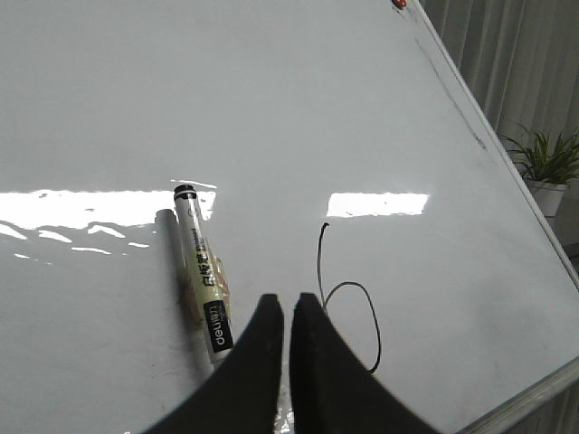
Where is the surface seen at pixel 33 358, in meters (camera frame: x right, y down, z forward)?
(-0.127, 0.079, 0.222)

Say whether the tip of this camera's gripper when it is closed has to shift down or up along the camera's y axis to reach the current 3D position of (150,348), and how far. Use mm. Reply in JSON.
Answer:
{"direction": "down", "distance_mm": 53}

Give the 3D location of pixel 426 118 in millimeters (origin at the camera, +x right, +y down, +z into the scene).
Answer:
(184, -108, 603)

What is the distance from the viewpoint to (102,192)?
28.4 cm

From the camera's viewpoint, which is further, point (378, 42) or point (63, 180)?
point (378, 42)

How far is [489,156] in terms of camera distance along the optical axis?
2.188ft

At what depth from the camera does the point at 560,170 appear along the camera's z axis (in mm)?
1535

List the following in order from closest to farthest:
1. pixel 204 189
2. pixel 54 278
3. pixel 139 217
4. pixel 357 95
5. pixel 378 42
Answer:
1. pixel 54 278
2. pixel 139 217
3. pixel 204 189
4. pixel 357 95
5. pixel 378 42

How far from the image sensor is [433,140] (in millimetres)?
586

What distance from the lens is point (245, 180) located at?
36.2cm

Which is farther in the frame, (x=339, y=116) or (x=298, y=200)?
(x=339, y=116)

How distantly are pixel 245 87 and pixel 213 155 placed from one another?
9.4 cm

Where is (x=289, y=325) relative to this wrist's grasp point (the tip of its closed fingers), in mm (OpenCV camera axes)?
(0, -4, -13)

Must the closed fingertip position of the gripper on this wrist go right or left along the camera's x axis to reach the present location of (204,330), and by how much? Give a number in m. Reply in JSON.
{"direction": "left", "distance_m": 0.049}

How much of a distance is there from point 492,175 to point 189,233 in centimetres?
50.7

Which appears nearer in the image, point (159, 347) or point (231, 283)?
point (159, 347)

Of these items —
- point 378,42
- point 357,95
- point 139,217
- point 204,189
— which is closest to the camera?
point 139,217

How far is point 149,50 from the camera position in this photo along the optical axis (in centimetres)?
36.5

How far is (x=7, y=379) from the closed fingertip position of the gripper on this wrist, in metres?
0.17

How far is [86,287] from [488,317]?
399 millimetres

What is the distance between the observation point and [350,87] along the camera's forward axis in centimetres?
52.4

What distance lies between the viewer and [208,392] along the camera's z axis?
70 millimetres

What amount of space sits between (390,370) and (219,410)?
327 mm

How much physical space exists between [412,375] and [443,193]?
0.24 metres

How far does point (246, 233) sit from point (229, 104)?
12.4 cm

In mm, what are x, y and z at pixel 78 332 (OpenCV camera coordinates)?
(-113, 71, 240)

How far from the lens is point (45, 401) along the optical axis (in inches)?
8.54
